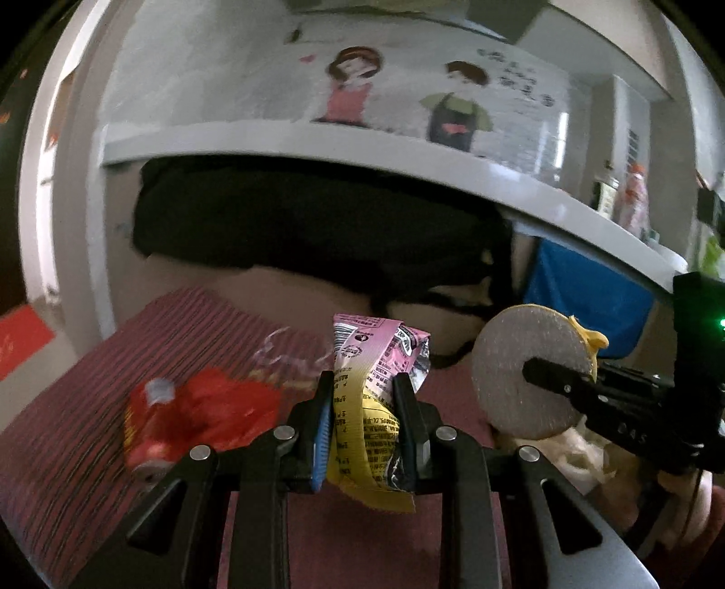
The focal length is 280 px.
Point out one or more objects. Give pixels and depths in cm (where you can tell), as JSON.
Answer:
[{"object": "blue cloth", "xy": [589, 290], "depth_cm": 36.8}, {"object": "clear plastic scrap", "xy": [290, 358]}, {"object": "dark red striped mat", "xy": [68, 408]}, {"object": "dark bag", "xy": [295, 227], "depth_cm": 39.3}, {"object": "crushed red can", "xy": [181, 417], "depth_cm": 19.8}]

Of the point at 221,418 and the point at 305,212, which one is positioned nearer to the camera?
the point at 221,418

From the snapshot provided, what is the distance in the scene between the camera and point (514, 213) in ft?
1.18

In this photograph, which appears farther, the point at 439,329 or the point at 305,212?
the point at 439,329

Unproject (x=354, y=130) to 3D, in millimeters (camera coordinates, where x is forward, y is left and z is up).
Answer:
(328, 12, 239)

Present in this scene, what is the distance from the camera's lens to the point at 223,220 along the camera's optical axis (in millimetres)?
399

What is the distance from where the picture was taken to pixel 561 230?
0.36 meters

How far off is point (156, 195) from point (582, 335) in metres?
0.62

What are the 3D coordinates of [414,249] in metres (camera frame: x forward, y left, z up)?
(0.382, -0.073, 0.079)

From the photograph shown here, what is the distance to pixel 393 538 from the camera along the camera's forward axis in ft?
0.60

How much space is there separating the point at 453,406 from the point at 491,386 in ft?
0.64

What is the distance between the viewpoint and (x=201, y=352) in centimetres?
35.7

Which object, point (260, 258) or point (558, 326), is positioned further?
point (260, 258)

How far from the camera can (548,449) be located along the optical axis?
0.27 meters

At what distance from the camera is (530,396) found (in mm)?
168

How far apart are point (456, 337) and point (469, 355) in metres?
0.04

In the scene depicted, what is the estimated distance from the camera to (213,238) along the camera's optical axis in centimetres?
41.0

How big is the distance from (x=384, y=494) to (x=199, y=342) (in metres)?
0.39
